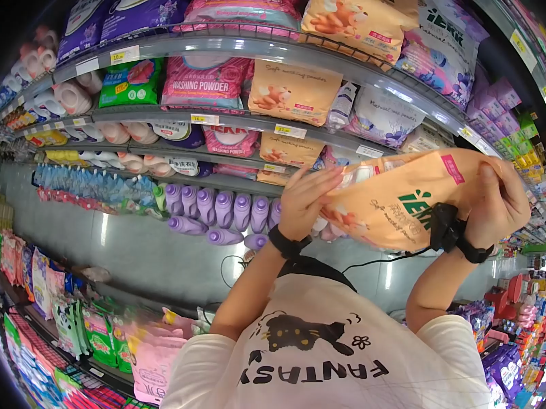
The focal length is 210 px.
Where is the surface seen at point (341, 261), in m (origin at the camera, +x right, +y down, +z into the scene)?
(0.501, 0.421, 1.449)

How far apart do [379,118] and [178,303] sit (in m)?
1.638

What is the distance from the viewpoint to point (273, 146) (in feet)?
2.615

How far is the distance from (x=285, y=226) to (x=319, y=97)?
348 millimetres

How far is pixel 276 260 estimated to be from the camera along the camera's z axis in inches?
12.84

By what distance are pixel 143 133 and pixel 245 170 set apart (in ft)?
1.963

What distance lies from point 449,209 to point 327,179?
17.2cm

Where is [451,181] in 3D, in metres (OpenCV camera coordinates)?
(0.191, -0.028, 0.166)

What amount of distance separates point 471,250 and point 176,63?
31.23 inches

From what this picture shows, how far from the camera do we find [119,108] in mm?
566

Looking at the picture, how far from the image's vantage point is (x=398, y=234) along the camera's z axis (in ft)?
0.898

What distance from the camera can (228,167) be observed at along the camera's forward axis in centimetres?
119.3

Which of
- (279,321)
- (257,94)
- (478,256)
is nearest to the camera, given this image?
(478,256)

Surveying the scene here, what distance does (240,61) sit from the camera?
1.632ft

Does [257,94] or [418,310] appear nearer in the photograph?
[418,310]

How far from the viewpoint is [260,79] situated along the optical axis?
453 mm

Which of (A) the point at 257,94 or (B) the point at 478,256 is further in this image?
(A) the point at 257,94

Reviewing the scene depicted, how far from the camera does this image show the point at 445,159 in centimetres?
14.4

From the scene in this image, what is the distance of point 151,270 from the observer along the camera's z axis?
130.5 centimetres

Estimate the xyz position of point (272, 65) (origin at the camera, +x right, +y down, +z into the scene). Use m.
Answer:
(-0.009, -0.335, 0.426)

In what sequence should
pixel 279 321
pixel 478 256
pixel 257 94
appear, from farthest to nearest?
pixel 257 94 → pixel 279 321 → pixel 478 256

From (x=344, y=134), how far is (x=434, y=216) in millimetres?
475
